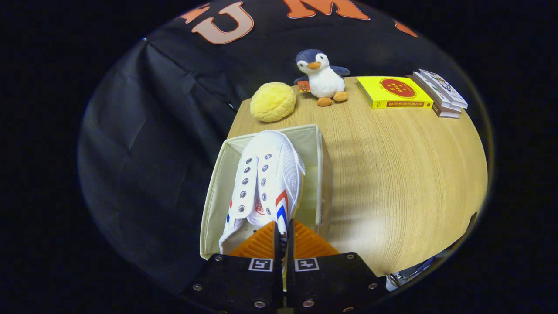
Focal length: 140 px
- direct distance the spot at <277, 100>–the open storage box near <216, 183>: 30.9 centimeters
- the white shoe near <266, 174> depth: 15.8 centimeters
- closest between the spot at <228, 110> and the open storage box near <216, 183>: the open storage box near <216, 183>
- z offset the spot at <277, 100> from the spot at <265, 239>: 28.3 centimeters
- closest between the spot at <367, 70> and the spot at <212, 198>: the spot at <212, 198>
